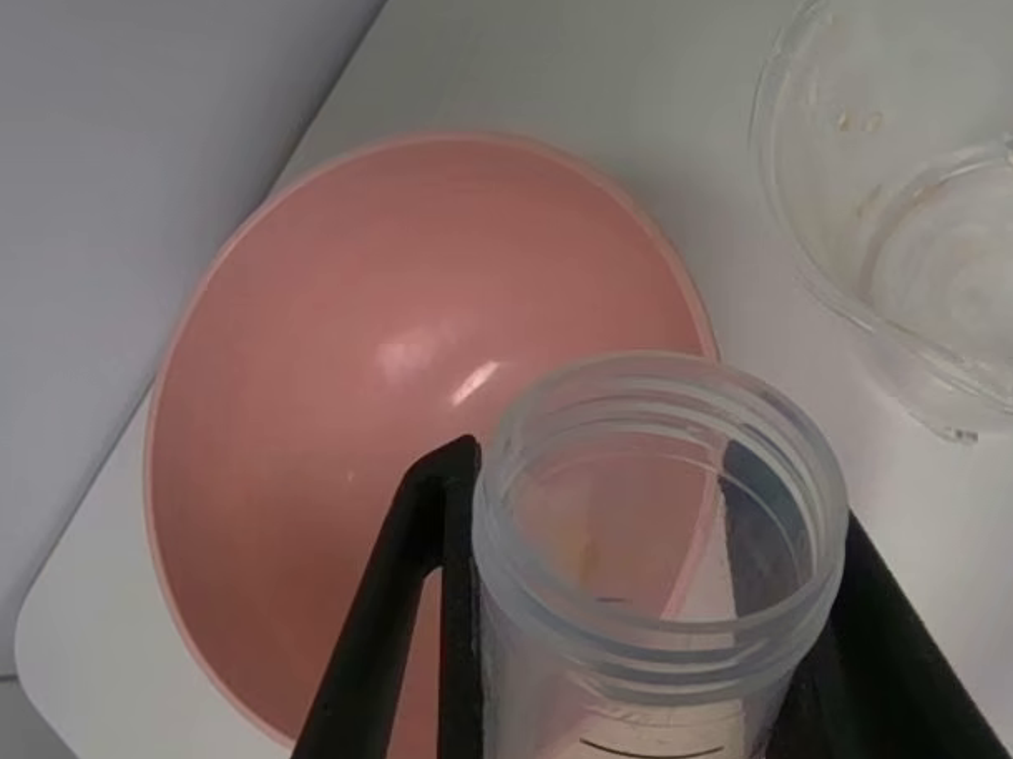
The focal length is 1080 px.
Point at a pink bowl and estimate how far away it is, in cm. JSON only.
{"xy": [455, 264], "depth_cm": 28.6}
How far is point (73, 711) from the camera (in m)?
0.38
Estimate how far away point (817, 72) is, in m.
0.20
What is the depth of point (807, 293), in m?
0.29
